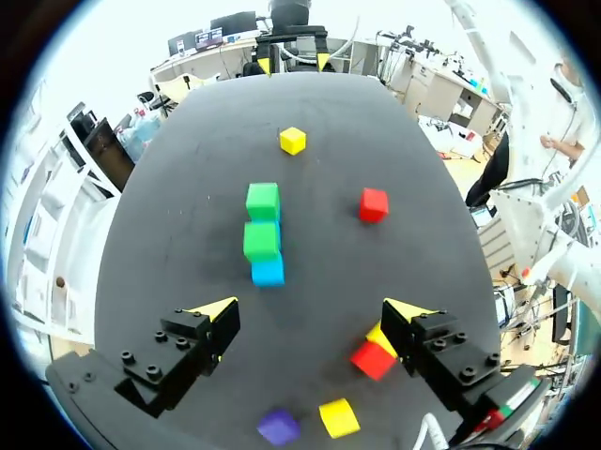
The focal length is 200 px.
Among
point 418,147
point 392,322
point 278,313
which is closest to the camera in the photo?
point 392,322

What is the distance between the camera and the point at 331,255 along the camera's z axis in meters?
0.235

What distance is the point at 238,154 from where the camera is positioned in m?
0.313

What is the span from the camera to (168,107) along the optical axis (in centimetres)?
136.3

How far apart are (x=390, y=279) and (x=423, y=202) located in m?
0.147

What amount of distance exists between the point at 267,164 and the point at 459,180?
1.879 metres

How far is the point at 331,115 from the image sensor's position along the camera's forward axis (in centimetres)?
38.0

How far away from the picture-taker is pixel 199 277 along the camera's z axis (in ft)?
0.700

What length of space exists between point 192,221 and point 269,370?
0.221 m

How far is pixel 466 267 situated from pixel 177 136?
24.72 inches

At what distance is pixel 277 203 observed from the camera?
0.217 m

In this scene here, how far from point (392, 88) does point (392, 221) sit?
2610 mm

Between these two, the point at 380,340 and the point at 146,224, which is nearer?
the point at 380,340

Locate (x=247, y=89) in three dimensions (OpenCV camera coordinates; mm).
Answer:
(-184, -414, 457)

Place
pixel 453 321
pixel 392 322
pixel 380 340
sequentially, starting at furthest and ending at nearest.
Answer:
pixel 380 340
pixel 392 322
pixel 453 321

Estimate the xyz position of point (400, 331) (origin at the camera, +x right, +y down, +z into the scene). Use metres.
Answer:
(0.043, 0.049, 0.078)

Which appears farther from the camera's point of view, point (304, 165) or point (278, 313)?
point (304, 165)

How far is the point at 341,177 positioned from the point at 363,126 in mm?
173

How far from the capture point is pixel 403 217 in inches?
10.41

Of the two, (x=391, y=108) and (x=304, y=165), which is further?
(x=391, y=108)

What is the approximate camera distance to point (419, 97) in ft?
4.558

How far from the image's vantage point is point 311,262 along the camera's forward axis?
23.0cm

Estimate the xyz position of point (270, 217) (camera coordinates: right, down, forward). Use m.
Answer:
(-0.042, -0.012, 0.212)
